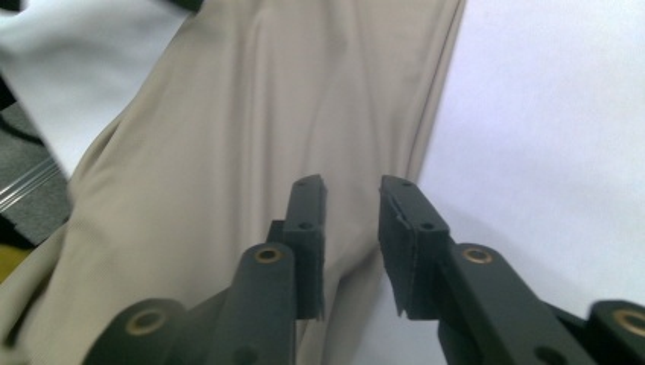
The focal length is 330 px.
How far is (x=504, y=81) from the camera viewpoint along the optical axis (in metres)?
0.174

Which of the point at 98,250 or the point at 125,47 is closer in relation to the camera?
the point at 98,250

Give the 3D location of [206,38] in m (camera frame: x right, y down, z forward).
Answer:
(-0.076, -0.094, 0.217)

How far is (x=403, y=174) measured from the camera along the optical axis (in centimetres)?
14.0

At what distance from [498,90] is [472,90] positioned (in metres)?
0.013

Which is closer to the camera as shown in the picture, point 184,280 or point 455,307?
point 455,307

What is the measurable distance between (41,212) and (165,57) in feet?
3.744

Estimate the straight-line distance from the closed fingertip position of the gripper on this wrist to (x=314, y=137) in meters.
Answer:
0.059

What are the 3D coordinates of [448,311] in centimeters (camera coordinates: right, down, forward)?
(2.5, 2.5, 6.4)

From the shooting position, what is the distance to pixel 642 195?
0.132m

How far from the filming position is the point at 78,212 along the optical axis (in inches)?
6.04

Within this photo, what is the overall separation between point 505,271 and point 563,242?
86mm

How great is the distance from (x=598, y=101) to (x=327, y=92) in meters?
0.133

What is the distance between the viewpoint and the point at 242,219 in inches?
5.57

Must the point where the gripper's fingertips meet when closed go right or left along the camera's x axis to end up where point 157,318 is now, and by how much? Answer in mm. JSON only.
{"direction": "left", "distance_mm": 38}

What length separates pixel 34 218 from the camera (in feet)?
3.348

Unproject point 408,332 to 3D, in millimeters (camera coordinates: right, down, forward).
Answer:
(30, 52, 114)

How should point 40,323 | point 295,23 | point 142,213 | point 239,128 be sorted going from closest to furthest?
point 40,323 → point 142,213 → point 239,128 → point 295,23

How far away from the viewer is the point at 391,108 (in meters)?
0.166

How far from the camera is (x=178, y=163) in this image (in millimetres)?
169

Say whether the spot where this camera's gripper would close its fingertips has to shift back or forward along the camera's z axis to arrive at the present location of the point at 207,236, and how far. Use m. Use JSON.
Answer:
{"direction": "forward", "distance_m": 0.025}

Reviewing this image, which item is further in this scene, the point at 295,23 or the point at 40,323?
the point at 295,23

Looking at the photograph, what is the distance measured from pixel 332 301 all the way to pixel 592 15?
0.224 metres

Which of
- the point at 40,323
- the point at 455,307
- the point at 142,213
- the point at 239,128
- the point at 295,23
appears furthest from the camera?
the point at 295,23

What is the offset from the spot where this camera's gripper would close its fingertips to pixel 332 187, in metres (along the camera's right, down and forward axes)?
(-0.004, -0.004, 0.028)

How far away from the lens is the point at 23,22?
0.262 meters

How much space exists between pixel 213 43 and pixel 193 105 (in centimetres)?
5.2
